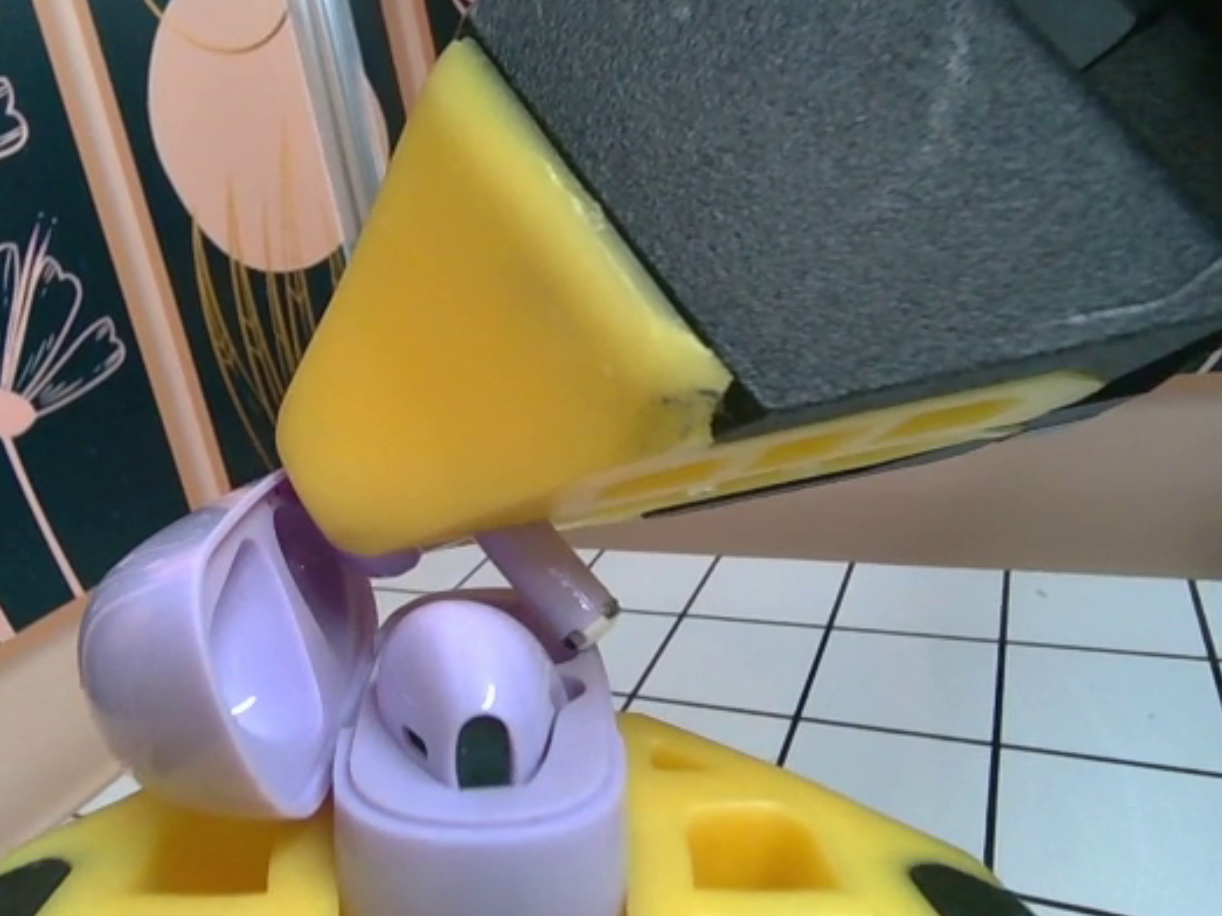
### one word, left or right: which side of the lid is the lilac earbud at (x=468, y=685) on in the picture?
right

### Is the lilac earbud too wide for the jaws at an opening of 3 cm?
No

